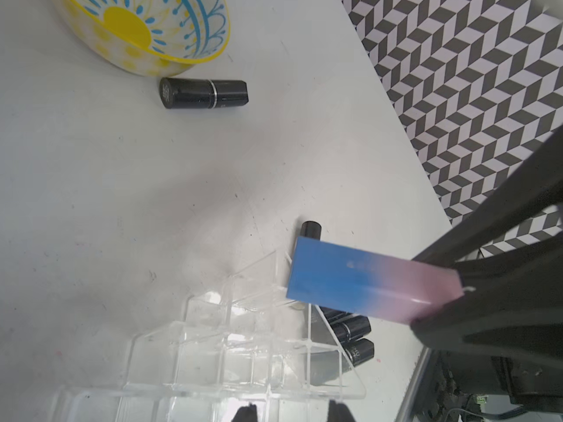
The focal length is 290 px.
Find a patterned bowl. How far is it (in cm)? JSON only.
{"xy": [147, 14], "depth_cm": 22.6}
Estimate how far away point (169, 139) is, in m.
0.227
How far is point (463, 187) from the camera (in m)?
0.569
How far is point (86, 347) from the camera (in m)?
0.161
